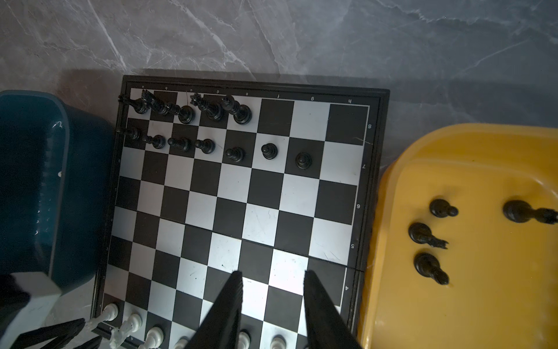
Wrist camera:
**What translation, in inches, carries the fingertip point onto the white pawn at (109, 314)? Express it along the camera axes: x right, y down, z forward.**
-7.8, 4.6, 5.7

